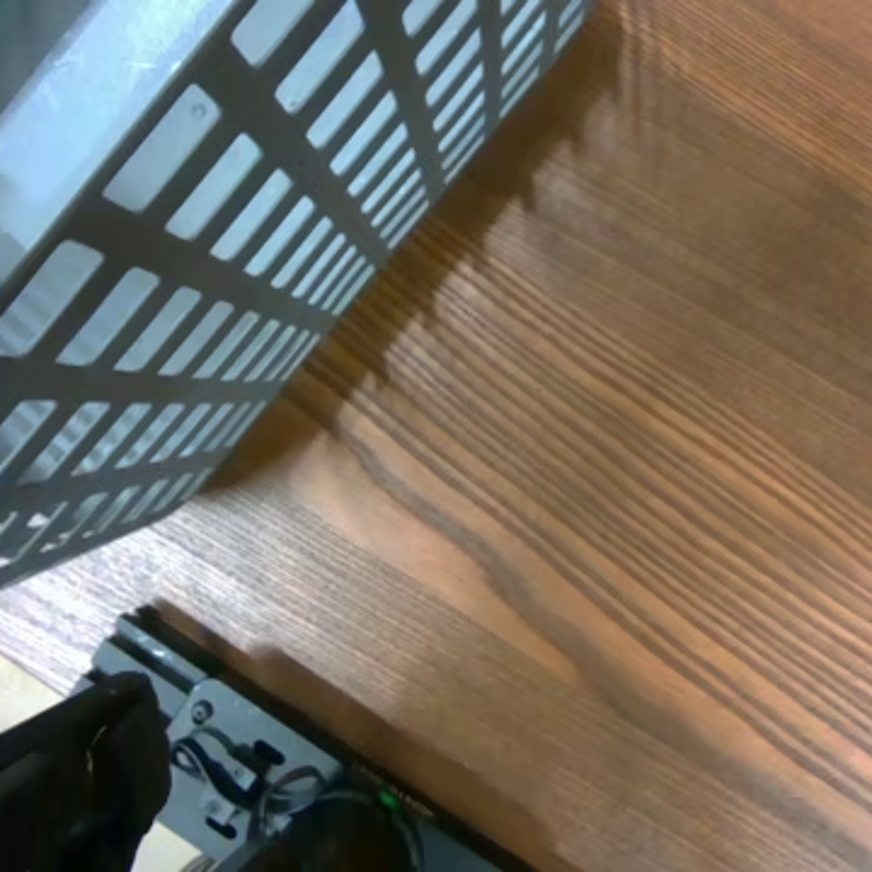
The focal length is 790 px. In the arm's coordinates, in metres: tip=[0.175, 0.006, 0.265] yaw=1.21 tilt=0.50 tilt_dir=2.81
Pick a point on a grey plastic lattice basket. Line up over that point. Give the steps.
Grey plastic lattice basket: at (214, 144)
Going straight down, the gripper lands at: (554, 533)
Offset right in the picture: about -0.067 m
Offset up in the picture: about 0.095 m
Picture right, in the arm's axes = (cos(yaw), sin(yaw)) = (cos(1.21), sin(1.21)) = (0.353, 0.936)
Picture up, in the arm's axes = (-sin(yaw), cos(yaw)) = (-0.936, 0.353)
Move = offset right * picture right + offset up * picture up = -0.067 * (0.353, 0.936) + 0.095 * (-0.936, 0.353) = (-0.113, -0.029) m
New position = tip + move = (0.175, 0.006) + (-0.113, -0.029) = (0.062, -0.023) m
Length of the move = sqrt((-0.113)^2 + (-0.029)^2) = 0.117 m
Lined up to begin with (within 0.02 m)? 0.117 >= 0.02, so no
